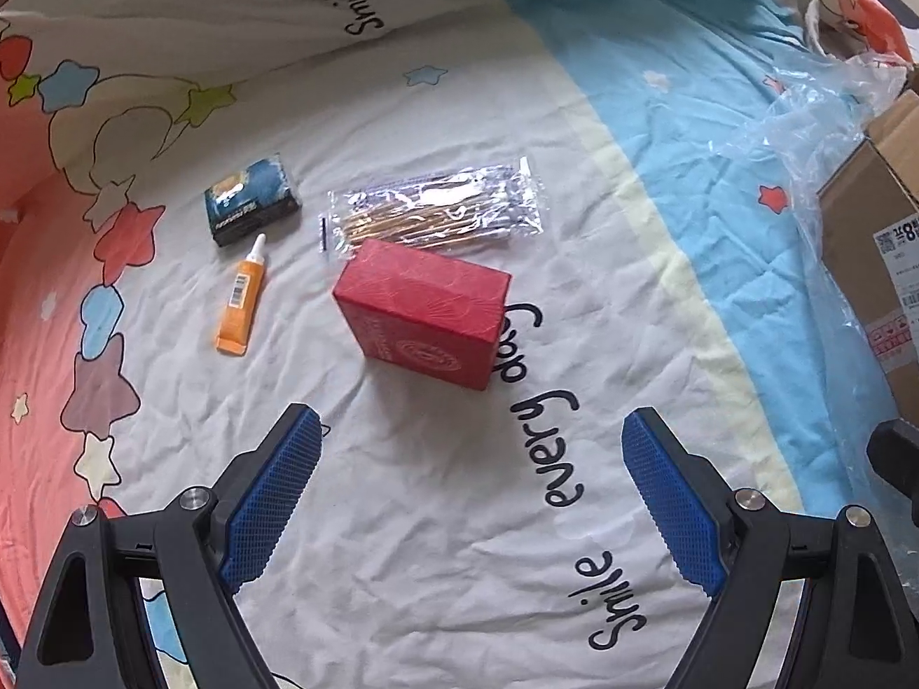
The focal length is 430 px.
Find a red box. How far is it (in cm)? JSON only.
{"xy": [426, 312], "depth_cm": 16.9}
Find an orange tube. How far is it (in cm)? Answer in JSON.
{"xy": [232, 338], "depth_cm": 23.3}
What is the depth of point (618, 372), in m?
0.225
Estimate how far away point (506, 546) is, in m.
0.191
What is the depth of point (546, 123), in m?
0.297
